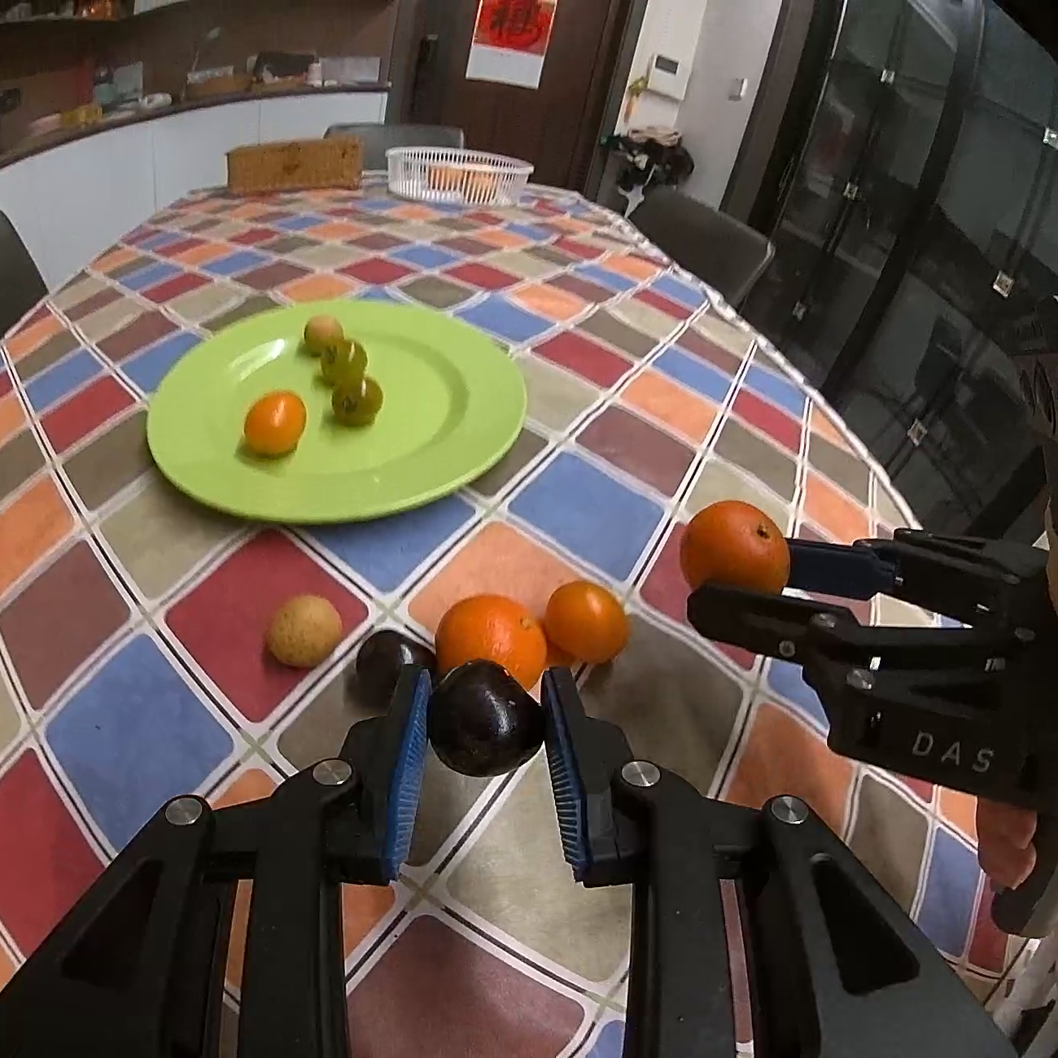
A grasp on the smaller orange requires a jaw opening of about 1.4in.
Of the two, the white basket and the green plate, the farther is the white basket.
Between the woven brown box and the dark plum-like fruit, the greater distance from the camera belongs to the woven brown box.
